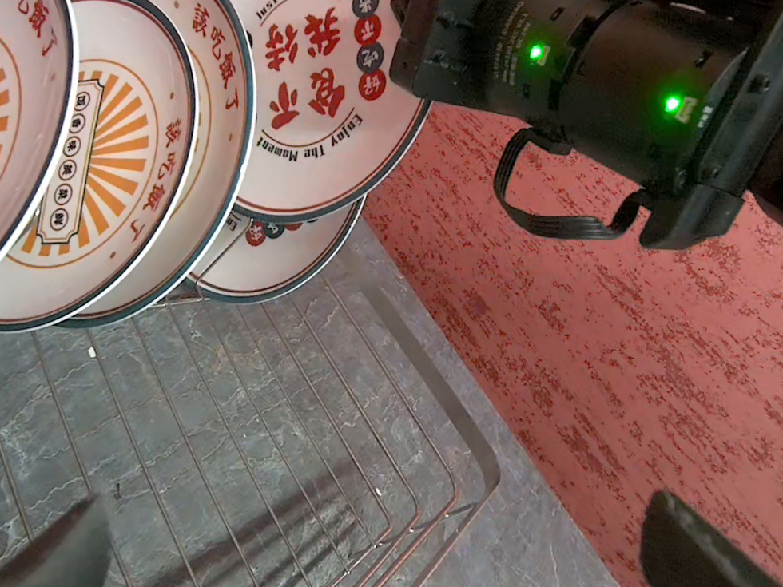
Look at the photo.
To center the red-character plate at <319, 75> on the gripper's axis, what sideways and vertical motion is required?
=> Jog 3.2 centimetres left and 0.9 centimetres up.
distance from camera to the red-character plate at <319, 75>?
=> The depth is 34.8 centimetres.
